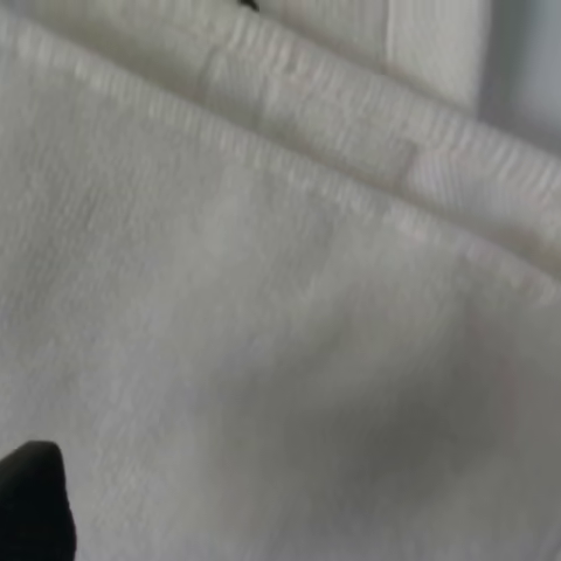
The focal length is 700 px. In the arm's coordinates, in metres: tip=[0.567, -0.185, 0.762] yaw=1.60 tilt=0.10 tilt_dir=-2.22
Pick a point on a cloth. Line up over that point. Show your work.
Cloth: pixel (275, 361)
Going straight down, the gripper lands at: (346, 377)
Gap right in the picture: about -0.015 m
Gap up in the picture: about 0.004 m
Picture right, in the arm's axes = (cos(yaw), sin(yaw)) = (cos(1.60), sin(1.60)) = (-0.029, 1.000)
Picture up, in the arm's axes = (-sin(yaw), cos(yaw)) = (-1.000, -0.029)
Move = gap right * picture right + gap up * picture up = -0.015 * (-0.029, 1.000) + 0.004 * (-1.000, -0.029) = (-0.004, -0.015) m
Goal = tip + move = (0.567, -0.185) + (-0.004, -0.015) = (0.563, -0.200) m
Length of the move = sqrt((-0.004)^2 + (-0.015)^2) = 0.016 m
Lined up before the move (within 0.02 m)? 0.016 < 0.02, so yes
